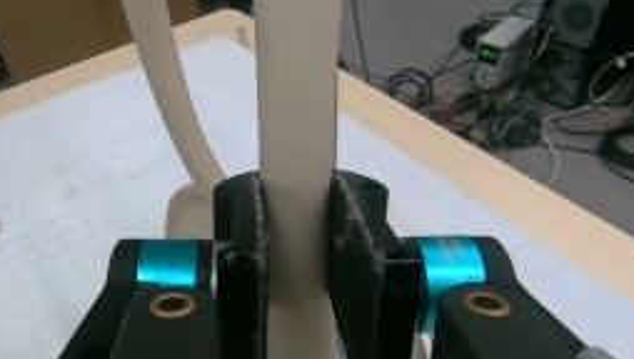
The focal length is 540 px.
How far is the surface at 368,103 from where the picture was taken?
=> It's about 577 mm away.
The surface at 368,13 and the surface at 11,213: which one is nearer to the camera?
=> It's the surface at 11,213.
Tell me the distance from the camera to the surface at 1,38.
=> Maybe 1720 mm.
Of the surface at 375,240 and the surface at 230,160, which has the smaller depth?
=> The surface at 375,240 is closer to the camera.
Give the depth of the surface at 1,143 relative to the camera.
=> The depth is 524 mm.
